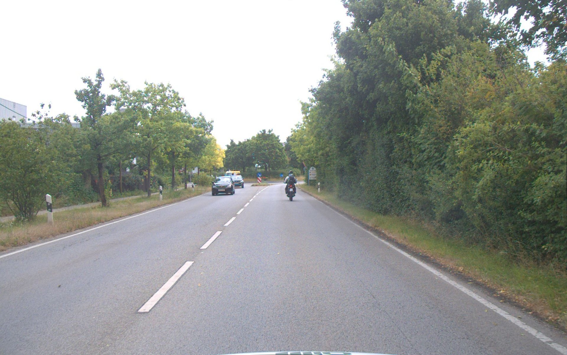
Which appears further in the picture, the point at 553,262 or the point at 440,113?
the point at 440,113

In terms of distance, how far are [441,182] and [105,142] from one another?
16268mm

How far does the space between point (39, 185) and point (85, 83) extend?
26.9ft

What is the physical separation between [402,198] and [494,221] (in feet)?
19.4

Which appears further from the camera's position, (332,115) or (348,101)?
(332,115)

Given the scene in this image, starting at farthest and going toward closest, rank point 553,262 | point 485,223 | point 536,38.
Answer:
1. point 485,223
2. point 553,262
3. point 536,38

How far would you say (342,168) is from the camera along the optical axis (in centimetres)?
2574

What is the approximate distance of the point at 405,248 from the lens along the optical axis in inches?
409

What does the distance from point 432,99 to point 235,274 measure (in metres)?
7.86

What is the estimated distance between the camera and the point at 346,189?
25518mm

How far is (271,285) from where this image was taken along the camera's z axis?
6666 millimetres

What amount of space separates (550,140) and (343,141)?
16254 mm

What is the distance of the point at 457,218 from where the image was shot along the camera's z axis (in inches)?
458

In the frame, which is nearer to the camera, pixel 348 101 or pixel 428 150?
pixel 428 150

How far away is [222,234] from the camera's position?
1214 cm

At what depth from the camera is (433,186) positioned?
34.1 feet

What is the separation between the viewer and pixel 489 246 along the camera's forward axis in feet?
30.2

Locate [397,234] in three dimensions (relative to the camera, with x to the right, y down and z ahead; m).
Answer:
(2.73, 1.42, 11.93)

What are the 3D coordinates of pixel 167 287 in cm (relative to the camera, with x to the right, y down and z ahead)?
(-163, 144, 643)

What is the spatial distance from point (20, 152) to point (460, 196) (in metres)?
13.7

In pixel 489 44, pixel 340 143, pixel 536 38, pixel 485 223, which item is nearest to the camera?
pixel 536 38

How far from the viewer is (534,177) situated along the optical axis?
7.42m

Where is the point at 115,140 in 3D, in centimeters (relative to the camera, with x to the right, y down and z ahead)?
(-818, -154, 2253)
